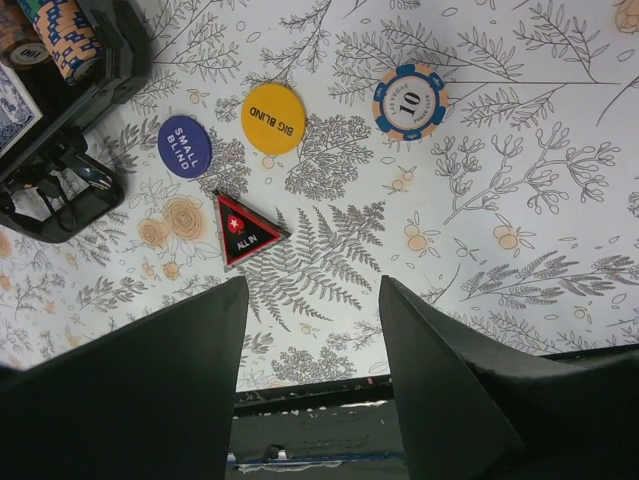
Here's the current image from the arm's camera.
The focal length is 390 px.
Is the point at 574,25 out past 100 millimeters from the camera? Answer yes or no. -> yes
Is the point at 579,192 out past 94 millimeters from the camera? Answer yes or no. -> yes
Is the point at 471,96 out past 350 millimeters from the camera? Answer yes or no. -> no
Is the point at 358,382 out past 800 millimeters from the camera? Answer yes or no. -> no
